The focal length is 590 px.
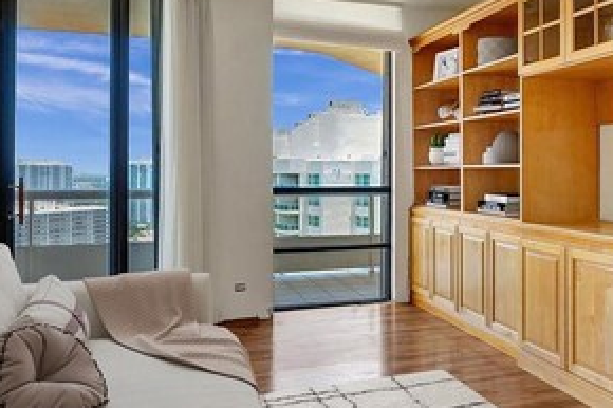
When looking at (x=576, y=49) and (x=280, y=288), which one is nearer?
(x=576, y=49)

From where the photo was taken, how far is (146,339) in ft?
8.42

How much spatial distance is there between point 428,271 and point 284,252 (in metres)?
1.24

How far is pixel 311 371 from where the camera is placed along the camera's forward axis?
11.7 ft

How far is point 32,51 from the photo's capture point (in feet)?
11.1

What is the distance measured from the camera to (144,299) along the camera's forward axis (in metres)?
2.75

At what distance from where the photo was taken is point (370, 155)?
5337 mm

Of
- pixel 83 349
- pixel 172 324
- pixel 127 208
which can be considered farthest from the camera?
pixel 127 208

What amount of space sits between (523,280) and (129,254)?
99.9 inches

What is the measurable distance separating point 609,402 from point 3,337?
8.46 ft

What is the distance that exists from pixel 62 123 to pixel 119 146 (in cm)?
42

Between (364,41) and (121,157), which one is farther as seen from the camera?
(364,41)

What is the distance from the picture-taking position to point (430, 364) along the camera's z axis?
358cm

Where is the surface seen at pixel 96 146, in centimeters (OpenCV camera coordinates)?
(-128, -37, 380)

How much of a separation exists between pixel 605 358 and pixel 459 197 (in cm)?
203

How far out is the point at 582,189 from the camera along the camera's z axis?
11.8 feet

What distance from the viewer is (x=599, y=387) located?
112 inches

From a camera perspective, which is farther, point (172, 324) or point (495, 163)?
point (495, 163)

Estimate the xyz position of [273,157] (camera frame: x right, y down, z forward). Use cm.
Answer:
(-25, -40, 498)

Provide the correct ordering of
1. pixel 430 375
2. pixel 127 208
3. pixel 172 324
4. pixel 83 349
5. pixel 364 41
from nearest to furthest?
pixel 83 349 < pixel 172 324 < pixel 430 375 < pixel 127 208 < pixel 364 41

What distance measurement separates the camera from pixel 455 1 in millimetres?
4891

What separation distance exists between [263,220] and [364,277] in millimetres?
1285

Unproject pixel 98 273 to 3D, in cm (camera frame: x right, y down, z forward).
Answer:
(-128, 42, 389)
